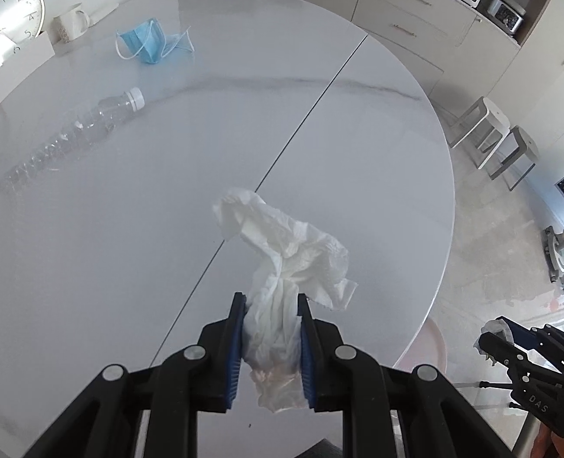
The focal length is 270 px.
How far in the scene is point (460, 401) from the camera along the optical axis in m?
0.050

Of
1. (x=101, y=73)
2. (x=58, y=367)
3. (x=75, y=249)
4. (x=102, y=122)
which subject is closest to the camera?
(x=58, y=367)

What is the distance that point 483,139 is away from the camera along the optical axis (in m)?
1.590

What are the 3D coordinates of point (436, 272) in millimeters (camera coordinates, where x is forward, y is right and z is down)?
(279, 185, 49)

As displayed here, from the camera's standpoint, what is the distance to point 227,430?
0.600 feet

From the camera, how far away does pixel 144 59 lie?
0.351 metres

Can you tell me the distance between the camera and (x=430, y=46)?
1.372m

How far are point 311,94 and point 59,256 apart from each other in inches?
15.81

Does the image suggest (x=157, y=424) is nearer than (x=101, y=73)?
Yes

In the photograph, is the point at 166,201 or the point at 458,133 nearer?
the point at 166,201

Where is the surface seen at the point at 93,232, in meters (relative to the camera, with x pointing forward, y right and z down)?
(0.235, -0.202, 0.001)

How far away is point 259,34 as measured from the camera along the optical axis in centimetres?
44.6

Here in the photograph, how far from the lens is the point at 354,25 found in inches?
22.02

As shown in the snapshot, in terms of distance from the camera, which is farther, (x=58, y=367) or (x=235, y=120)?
(x=235, y=120)

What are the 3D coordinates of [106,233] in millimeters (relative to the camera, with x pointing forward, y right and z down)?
(238, -184, 3)

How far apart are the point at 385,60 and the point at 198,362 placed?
64.7 centimetres

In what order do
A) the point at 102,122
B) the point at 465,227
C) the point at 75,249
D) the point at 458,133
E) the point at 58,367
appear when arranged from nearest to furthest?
the point at 58,367 → the point at 75,249 → the point at 102,122 → the point at 465,227 → the point at 458,133

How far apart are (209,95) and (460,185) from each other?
5.498ft

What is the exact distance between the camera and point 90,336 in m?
0.193

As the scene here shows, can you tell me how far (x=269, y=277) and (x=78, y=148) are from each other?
0.338 meters

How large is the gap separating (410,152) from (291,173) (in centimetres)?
19.6

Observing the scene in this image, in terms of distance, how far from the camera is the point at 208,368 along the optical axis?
7.2cm

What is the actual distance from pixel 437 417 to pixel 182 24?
27.62 inches
